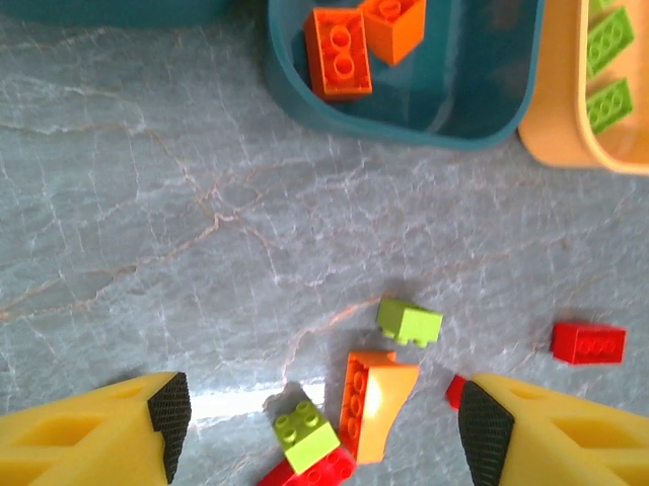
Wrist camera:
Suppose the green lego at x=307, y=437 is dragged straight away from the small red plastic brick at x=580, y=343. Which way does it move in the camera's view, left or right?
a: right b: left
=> b
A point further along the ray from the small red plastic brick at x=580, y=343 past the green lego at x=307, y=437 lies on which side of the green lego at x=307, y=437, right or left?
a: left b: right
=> a
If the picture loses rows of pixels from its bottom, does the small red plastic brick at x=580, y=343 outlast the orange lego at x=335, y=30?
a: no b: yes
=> a
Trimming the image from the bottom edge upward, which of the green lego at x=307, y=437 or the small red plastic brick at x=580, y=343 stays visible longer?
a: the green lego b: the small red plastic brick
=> b
